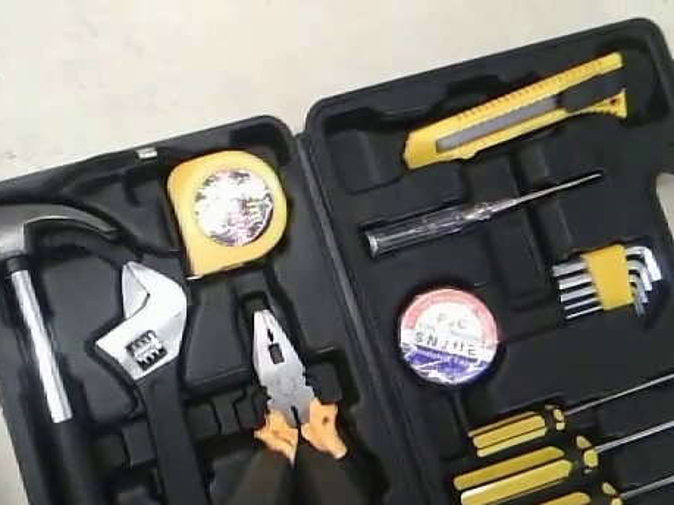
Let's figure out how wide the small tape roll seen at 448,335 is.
5.1 centimeters
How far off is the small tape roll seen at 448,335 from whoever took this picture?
37.3 centimeters
